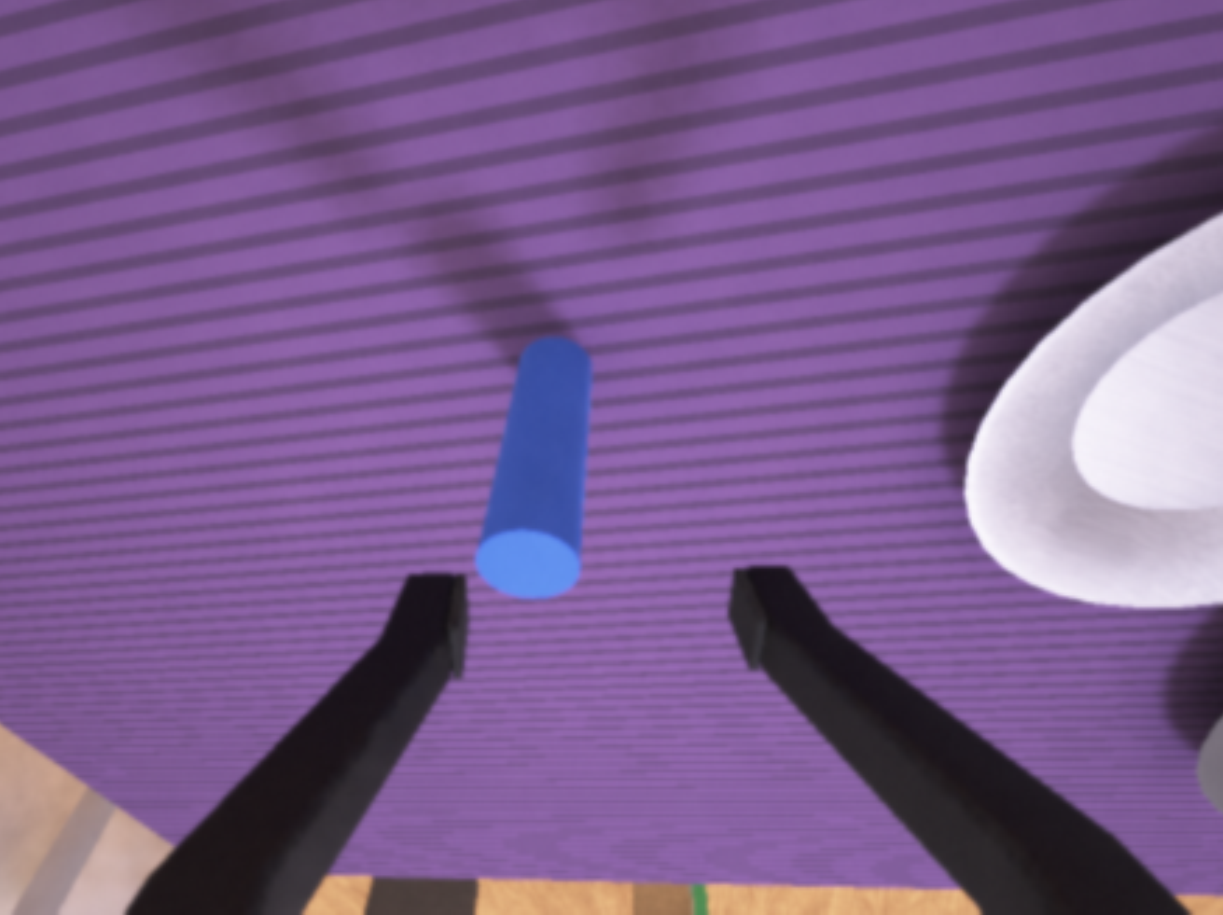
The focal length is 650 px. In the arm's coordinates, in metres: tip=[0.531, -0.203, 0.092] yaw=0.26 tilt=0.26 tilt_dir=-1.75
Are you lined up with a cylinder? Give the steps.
Cylinder: at (541, 474)
Where the gripper would land: (607, 359)
Error right in the image: about -0.014 m
Error up in the image: about 0.007 m (measured in the arm's xy plane; from this camera angle, the point appears below the landing spot)
Image right, in the arm's axes = (cos(yaw), sin(yaw)) = (cos(0.26), sin(0.26)) = (0.966, 0.257)
Image up, in the arm's axes = (-sin(yaw), cos(yaw)) = (-0.257, 0.966)
Move = error right * image right + error up * image up = -0.014 * (0.966, 0.257) + 0.007 * (-0.257, 0.966) = (-0.015, 0.003) m
Goal = tip + move = (0.531, -0.203) + (-0.015, 0.003) = (0.516, -0.200) m
Distance to move = sqrt((-0.015)^2 + 0.003^2) = 0.015 m
Lined up (within 0.02 m)? 0.015 < 0.02, so yes
